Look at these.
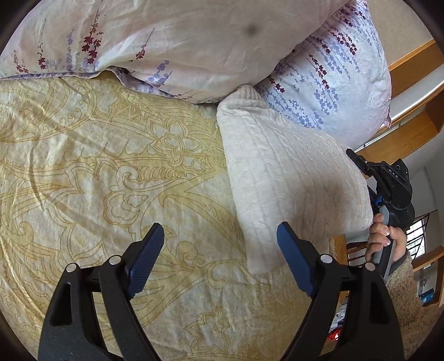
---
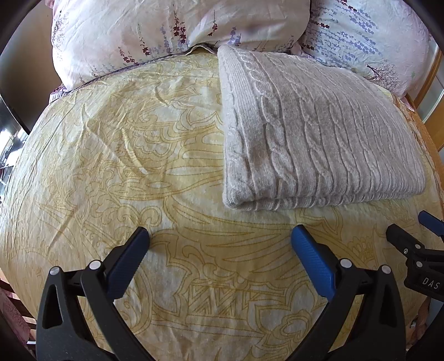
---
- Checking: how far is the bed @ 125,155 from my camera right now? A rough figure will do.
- About 15 cm
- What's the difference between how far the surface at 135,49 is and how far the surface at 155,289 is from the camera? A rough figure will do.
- About 10 cm
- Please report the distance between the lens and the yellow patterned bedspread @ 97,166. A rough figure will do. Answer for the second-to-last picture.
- About 12 cm
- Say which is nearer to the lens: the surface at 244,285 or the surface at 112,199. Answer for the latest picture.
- The surface at 244,285
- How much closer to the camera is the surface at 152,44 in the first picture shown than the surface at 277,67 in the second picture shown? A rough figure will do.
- 2 cm
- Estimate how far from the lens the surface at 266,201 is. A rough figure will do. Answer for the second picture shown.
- About 11 cm
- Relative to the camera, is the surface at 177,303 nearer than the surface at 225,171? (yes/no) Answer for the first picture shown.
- Yes
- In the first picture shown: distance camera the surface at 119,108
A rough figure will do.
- About 15 cm
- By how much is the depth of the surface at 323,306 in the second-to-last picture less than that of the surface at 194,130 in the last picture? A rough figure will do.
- 12 cm
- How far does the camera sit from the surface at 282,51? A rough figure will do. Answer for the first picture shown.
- About 17 cm
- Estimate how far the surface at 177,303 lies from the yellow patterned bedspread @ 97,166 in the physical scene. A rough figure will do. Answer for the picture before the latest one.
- About 14 cm
